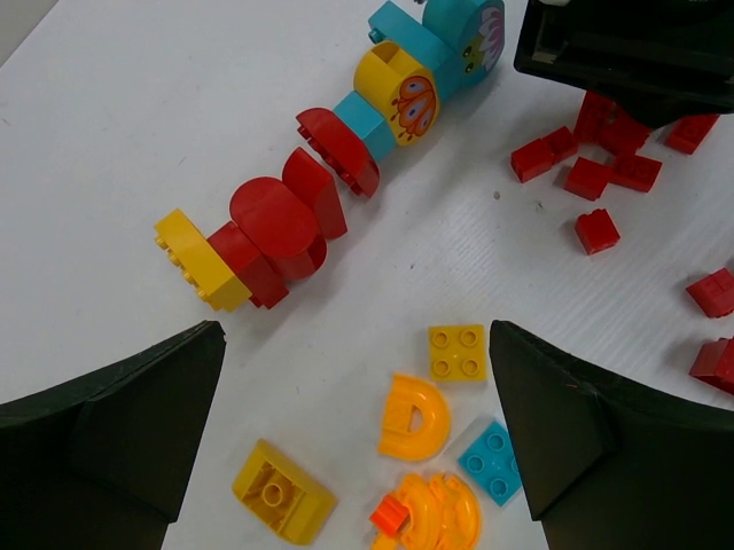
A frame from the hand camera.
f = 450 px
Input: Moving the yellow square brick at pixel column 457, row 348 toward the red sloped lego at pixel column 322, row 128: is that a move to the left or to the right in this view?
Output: left
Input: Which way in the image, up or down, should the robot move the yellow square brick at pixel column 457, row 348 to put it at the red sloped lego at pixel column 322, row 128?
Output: up
